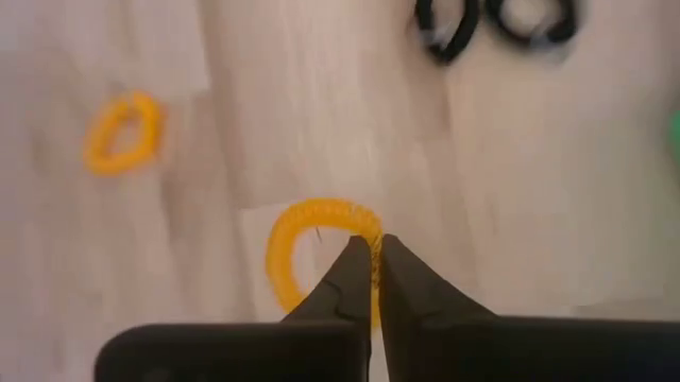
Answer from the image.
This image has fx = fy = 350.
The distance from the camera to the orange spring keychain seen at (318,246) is 208 mm.
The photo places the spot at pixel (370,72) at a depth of 204 mm.
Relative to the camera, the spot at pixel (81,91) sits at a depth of 233 mm.
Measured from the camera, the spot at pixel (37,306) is 237 mm away.
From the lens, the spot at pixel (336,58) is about 207 mm away.
